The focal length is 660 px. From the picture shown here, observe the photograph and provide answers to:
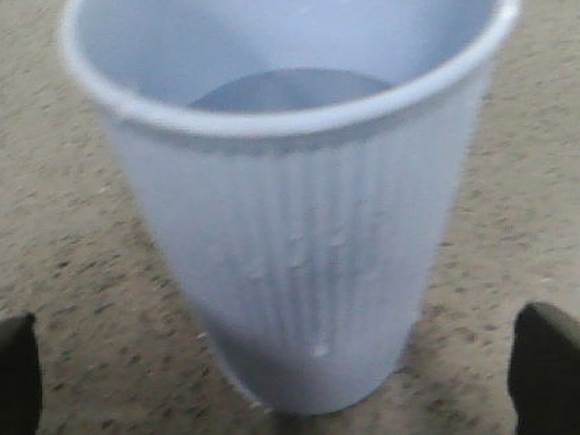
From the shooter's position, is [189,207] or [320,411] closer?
[189,207]

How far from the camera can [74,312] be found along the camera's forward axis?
0.210 metres

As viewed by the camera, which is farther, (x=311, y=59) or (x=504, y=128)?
(x=504, y=128)

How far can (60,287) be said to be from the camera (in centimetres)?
21.8

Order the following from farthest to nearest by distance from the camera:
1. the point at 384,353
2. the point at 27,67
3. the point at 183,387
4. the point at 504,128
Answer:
the point at 27,67, the point at 504,128, the point at 183,387, the point at 384,353

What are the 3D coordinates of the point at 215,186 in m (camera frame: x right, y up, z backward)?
(-0.012, 0.005, -0.107)

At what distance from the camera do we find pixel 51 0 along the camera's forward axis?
362mm

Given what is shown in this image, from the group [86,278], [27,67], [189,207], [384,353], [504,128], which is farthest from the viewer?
[27,67]

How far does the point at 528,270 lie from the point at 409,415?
62 millimetres

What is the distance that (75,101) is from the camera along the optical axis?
294 mm

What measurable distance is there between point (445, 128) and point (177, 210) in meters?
0.048

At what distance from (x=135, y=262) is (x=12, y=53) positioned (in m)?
0.167

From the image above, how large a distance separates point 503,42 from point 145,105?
0.782 ft

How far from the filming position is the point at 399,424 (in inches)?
6.94

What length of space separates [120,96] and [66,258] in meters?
0.138

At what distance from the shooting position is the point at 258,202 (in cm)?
10.8

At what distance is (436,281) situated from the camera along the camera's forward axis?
20.7 centimetres

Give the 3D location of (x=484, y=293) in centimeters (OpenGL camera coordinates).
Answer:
(5.8, -2.3, -20.2)

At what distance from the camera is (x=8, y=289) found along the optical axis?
8.64 inches

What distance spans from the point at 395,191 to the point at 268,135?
28 millimetres

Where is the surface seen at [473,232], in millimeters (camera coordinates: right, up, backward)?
(60, -5, -220)

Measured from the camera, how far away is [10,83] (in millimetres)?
309
